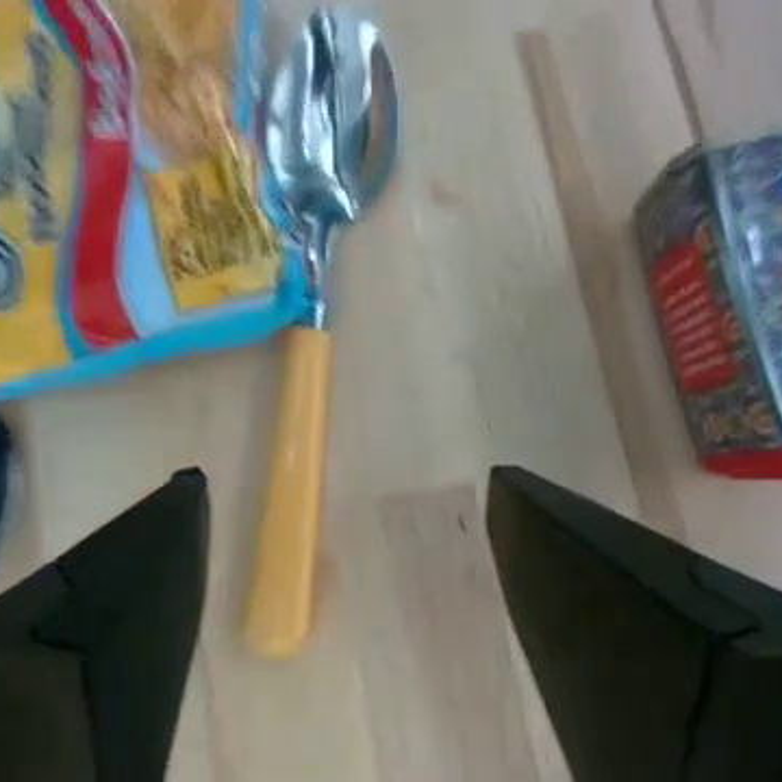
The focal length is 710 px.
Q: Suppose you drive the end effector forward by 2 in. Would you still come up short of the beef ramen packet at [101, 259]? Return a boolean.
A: true
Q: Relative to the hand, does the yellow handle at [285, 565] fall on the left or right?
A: left
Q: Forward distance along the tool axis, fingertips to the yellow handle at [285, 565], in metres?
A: 0.079 m
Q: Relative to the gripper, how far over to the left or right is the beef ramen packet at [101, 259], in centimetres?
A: left by 6.4 cm
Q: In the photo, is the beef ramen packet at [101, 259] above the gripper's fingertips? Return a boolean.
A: true
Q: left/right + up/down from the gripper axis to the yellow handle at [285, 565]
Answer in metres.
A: left by 0.014 m, down by 0.065 m
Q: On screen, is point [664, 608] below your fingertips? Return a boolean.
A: true
